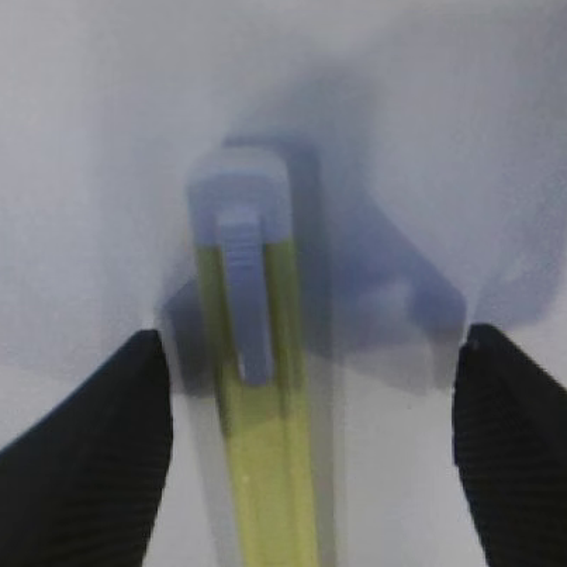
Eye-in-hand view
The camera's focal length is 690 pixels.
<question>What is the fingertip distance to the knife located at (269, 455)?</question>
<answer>I'd put it at 2.0 cm.</answer>
